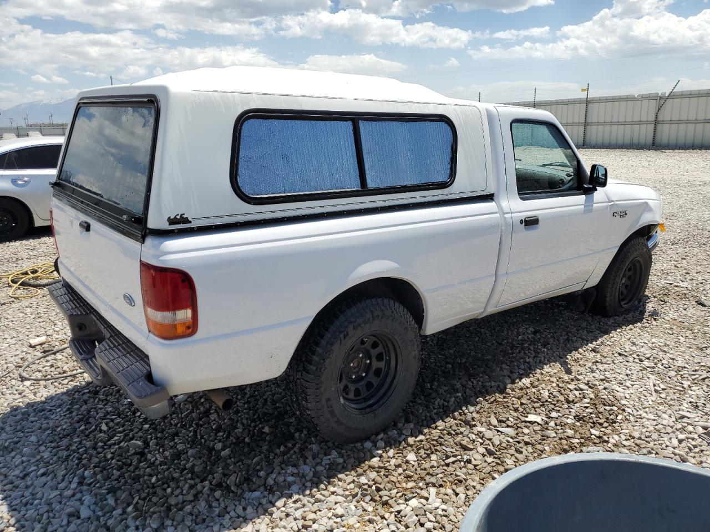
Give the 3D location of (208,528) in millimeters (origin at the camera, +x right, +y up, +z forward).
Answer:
(-733, -1319, 2635)

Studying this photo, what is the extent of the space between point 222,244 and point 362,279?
2.75ft

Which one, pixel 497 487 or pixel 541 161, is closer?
pixel 497 487

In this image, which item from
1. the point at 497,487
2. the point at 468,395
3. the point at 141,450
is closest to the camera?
the point at 497,487

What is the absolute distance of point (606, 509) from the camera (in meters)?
1.86

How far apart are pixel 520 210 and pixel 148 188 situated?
2493mm

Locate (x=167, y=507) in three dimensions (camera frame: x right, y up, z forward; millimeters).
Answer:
(-986, -1275, 2768)

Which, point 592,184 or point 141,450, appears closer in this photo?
point 141,450

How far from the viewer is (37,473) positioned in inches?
119

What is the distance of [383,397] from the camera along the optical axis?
3361 mm

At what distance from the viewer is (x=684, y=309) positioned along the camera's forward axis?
5.36 m

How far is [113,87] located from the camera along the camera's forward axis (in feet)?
10.1

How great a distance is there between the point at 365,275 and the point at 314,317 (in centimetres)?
37

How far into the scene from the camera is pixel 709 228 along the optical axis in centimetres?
902

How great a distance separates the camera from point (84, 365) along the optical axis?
10.0 feet

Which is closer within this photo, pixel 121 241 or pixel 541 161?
pixel 121 241

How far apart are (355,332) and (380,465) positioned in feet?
2.71

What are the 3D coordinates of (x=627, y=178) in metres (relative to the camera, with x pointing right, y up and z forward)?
(8.08, 2.59, 15.61)

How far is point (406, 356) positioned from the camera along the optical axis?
11.0 feet

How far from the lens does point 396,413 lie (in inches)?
134

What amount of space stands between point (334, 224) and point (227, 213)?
1.96ft

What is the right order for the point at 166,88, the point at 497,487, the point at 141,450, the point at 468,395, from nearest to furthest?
the point at 497,487 < the point at 166,88 < the point at 141,450 < the point at 468,395

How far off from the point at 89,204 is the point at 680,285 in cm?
611
